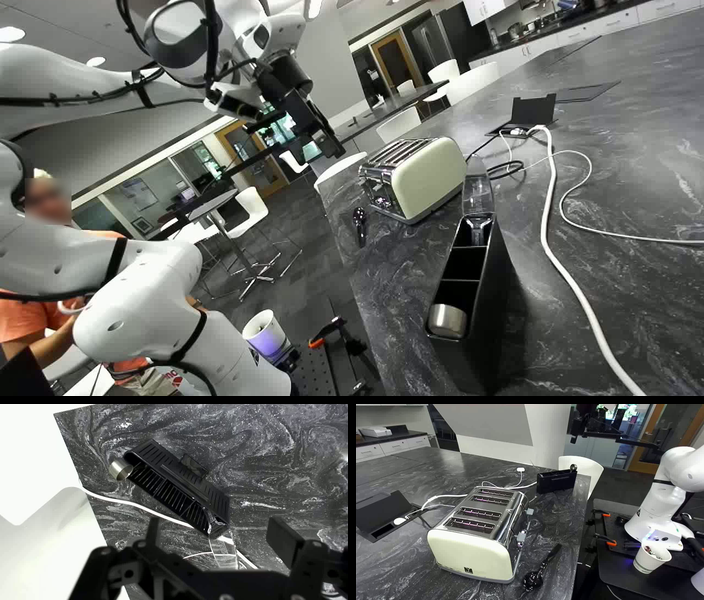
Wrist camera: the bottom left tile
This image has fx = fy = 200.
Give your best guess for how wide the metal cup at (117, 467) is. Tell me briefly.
About 0.040 metres, judging by the image.

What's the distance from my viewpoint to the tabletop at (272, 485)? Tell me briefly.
Its depth is about 0.471 metres.

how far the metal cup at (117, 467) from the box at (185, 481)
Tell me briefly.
The distance is about 0.139 metres.

